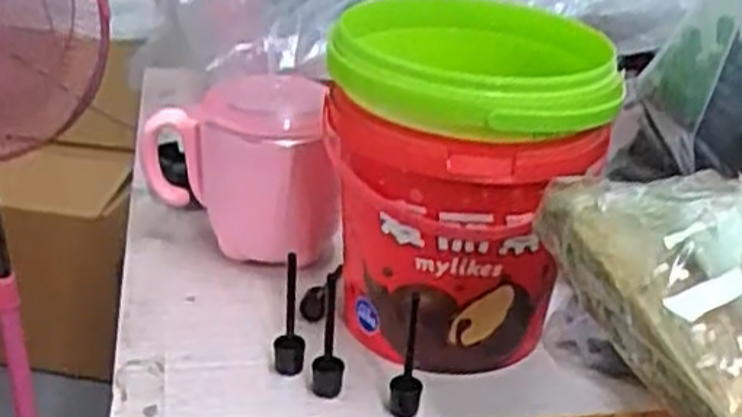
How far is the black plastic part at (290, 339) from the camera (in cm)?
46.4
